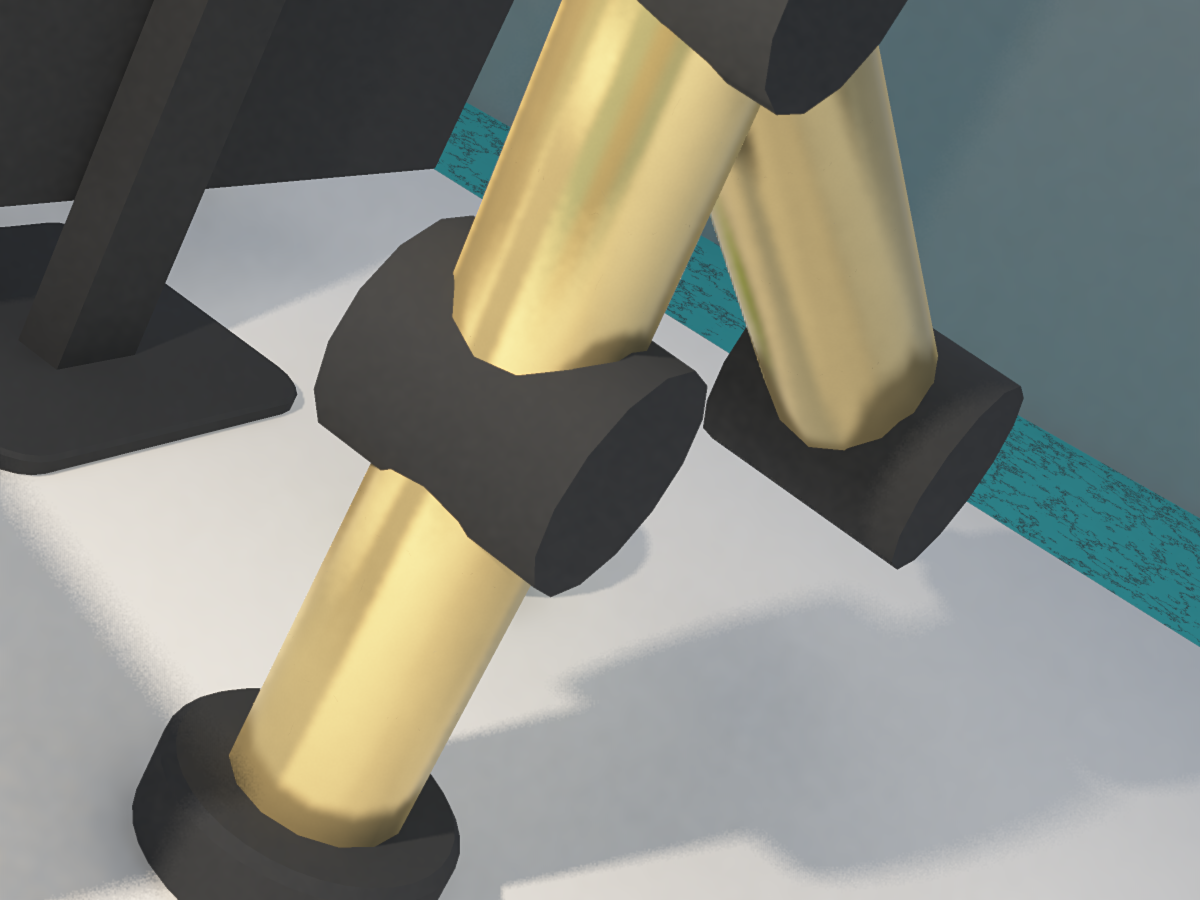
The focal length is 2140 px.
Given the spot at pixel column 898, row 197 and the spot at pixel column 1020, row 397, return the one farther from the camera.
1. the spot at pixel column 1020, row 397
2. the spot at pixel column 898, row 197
1
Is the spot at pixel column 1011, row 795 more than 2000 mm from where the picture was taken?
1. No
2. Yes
1
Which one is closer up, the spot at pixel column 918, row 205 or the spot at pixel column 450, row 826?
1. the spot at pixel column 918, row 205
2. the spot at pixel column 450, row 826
2
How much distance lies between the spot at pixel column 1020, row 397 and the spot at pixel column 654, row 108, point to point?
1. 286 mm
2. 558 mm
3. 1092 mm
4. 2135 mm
1
